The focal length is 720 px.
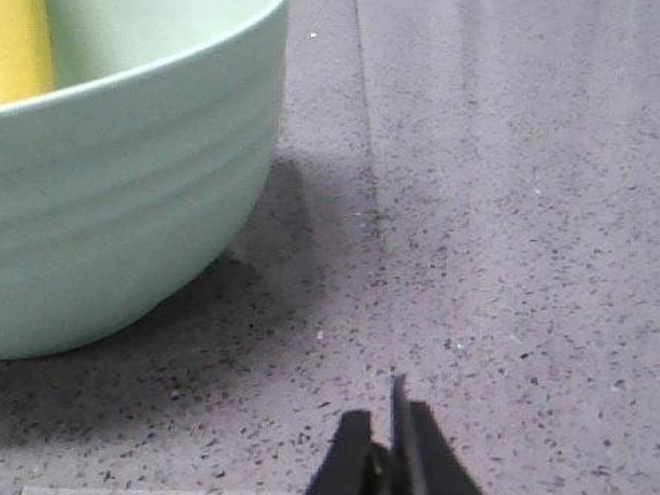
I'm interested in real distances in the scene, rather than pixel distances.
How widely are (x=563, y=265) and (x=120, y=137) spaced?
0.16m

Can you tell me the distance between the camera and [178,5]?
0.31 meters

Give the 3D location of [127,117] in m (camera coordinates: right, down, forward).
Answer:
(-0.047, -0.030, 0.172)

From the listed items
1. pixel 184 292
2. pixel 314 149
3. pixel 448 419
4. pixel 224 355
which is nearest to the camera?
pixel 448 419

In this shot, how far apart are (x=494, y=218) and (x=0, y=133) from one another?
0.19m

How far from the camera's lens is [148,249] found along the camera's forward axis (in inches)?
7.91

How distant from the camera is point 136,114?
0.17m

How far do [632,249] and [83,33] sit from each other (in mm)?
244

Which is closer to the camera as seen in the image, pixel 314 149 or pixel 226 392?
pixel 226 392

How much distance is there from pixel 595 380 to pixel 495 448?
0.04 meters

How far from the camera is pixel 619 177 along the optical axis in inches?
12.13

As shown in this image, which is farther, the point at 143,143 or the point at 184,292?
the point at 184,292

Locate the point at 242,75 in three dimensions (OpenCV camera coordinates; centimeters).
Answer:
(-2.3, -4.6, 19.8)

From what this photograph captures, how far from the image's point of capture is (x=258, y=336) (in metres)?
0.24

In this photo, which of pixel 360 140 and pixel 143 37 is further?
pixel 360 140

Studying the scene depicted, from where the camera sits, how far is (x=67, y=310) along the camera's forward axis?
200 millimetres

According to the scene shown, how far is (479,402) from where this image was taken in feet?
0.66

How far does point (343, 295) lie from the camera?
256 mm

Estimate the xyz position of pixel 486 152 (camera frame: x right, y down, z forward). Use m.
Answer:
(0.075, -0.046, 0.345)

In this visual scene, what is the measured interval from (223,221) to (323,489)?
145mm

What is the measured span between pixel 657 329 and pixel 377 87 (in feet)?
0.86

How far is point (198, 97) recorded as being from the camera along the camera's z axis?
185mm

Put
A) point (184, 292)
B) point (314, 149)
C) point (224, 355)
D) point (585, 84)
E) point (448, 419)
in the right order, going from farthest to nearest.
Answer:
1. point (585, 84)
2. point (314, 149)
3. point (184, 292)
4. point (224, 355)
5. point (448, 419)
